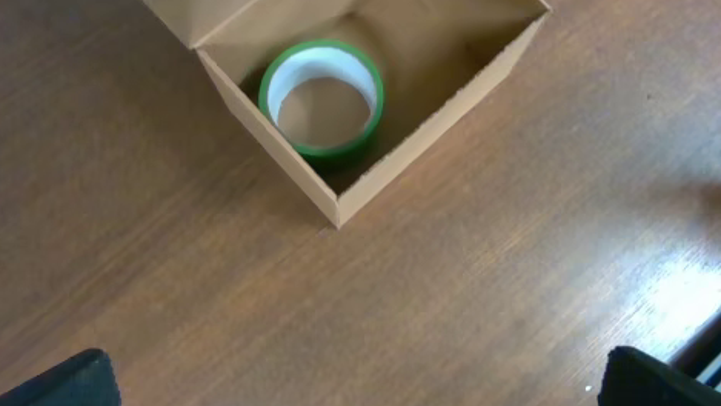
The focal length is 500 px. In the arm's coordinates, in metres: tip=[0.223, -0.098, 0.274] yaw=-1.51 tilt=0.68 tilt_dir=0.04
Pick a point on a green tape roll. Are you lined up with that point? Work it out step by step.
Green tape roll: at (314, 59)
Going straight down, the gripper lands at: (358, 327)
Error right in the picture: about -0.037 m
Error up in the picture: about 0.203 m
Picture right, in the arm's axes = (cos(yaw), sin(yaw)) = (cos(-1.51), sin(-1.51)) = (0.061, -0.998)
Picture up, in the arm's axes = (-sin(yaw), cos(yaw)) = (0.998, 0.061)
Move = error right * picture right + error up * picture up = -0.037 * (0.061, -0.998) + 0.203 * (0.998, 0.061) = (0.200, 0.049) m
Target = tip + move = (0.223, -0.098) + (0.200, 0.049) = (0.423, -0.049) m
Length of the move = sqrt(0.200^2 + 0.049^2) = 0.206 m
Lined up (within 0.02 m)? 0.206 >= 0.02, so no
